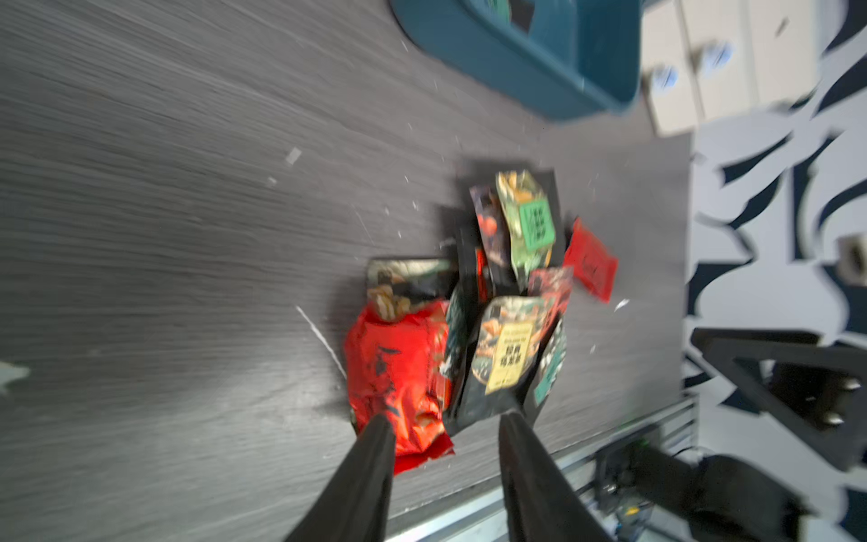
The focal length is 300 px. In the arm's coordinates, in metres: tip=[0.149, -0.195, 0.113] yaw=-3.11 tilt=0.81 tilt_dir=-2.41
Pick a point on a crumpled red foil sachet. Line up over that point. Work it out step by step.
Crumpled red foil sachet: pixel (399, 366)
Spot straight below the gripper: (342, 369)
Offset right in the picture ≈ 0.019 m
Offset up in the picture ≈ 0.004 m
Picture right, in the arm's axes = (cos(yaw), sin(yaw)) = (cos(-3.11), sin(-3.11)) = (-1.000, -0.032)
Picture up, in the arm's axes = (-sin(yaw), cos(yaw)) = (0.032, -1.000)
Move = offset right × picture right + offset up × picture up = 0.019 × (-1.000, -0.032) + 0.004 × (0.032, -1.000) = (-0.019, -0.005) m
Target = tip + move = (0.149, -0.195) + (-0.019, -0.005) = (0.130, -0.200) m
Length of the move = √((-0.019)² + (-0.005)²) = 0.01965 m
Already lined up (within 0.02 m)? 0.01965 < 0.02, so yes
